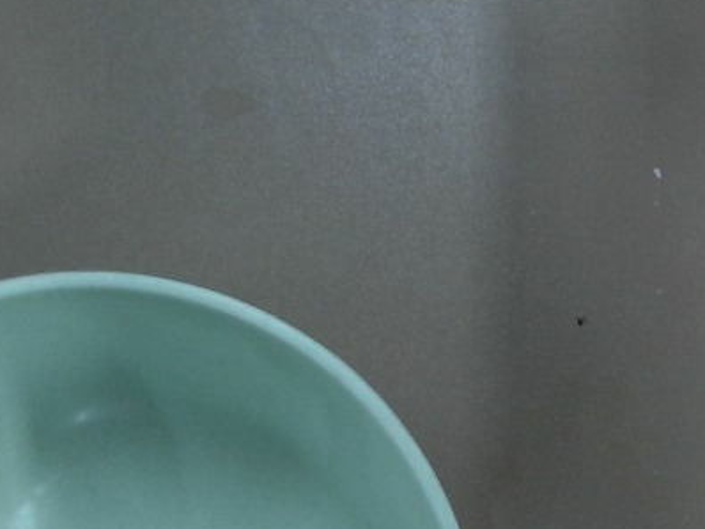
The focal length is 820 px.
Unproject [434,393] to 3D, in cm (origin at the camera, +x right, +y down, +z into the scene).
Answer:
(2.0, 3.2, 20.0)

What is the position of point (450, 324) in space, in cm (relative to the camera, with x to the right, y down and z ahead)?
(2.4, 1.5, 20.2)

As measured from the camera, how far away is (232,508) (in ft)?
0.623

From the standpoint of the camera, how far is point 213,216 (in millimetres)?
204

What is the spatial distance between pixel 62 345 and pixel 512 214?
111 mm

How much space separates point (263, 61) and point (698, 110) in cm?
11.3

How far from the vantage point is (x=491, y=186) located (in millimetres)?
208

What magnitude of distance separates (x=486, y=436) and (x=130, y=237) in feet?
0.327

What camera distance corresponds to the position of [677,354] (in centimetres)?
20.3

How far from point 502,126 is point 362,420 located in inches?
3.72

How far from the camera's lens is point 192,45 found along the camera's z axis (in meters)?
0.211

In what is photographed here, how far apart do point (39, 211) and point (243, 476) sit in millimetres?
81

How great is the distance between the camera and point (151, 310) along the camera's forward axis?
0.152m

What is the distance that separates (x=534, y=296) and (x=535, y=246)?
1.3cm

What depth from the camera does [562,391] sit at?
0.201 m

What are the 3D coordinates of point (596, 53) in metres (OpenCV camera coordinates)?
(0.063, -0.055, 0.214)

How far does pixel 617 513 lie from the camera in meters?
0.197

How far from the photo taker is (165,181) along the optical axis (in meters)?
0.205
